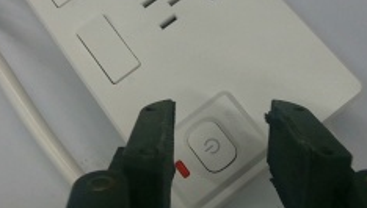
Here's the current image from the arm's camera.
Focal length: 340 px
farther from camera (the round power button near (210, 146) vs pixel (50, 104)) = Pixel (50, 104).
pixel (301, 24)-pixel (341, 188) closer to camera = Pixel (341, 188).
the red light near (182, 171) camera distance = 12.3 centimeters.
